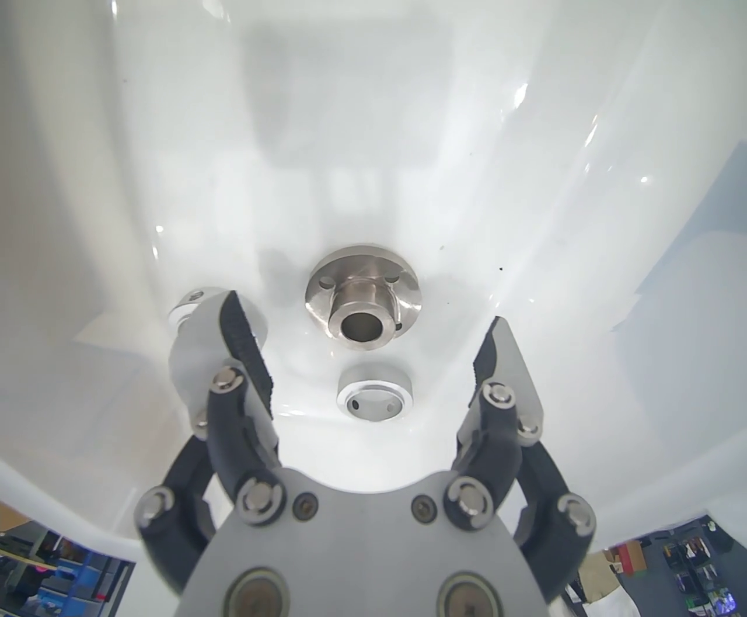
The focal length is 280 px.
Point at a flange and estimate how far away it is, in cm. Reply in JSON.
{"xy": [363, 294], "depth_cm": 11.8}
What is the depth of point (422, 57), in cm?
8.4
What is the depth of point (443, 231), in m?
0.120
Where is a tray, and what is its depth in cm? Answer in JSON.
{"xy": [349, 118], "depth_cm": 9.6}
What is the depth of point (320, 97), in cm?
9.2
